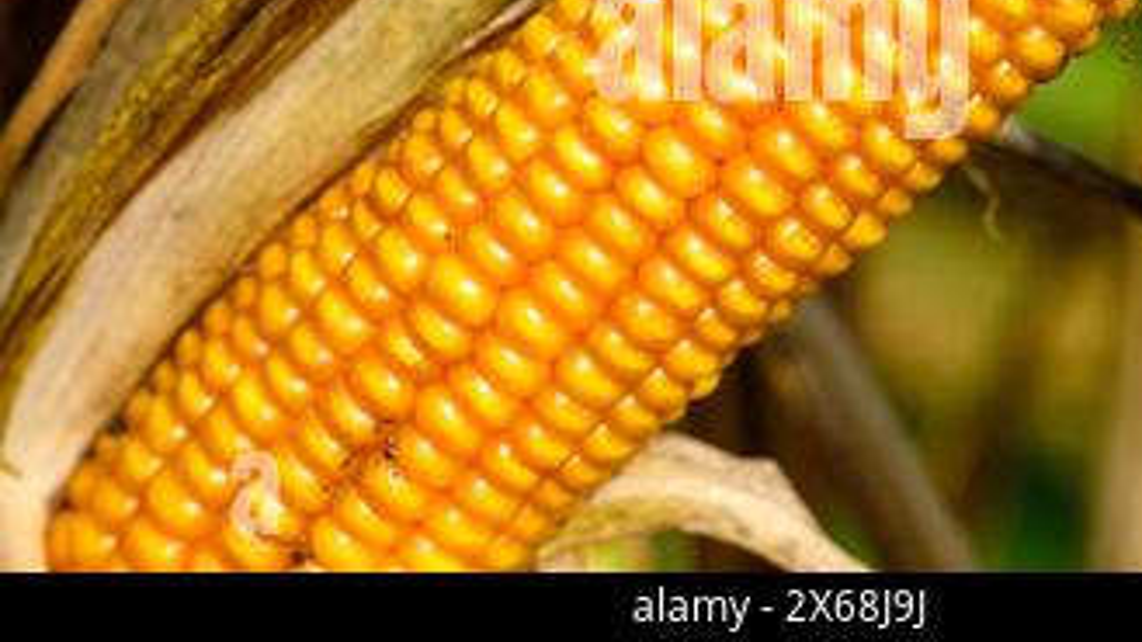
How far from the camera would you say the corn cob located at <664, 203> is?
37.2 cm
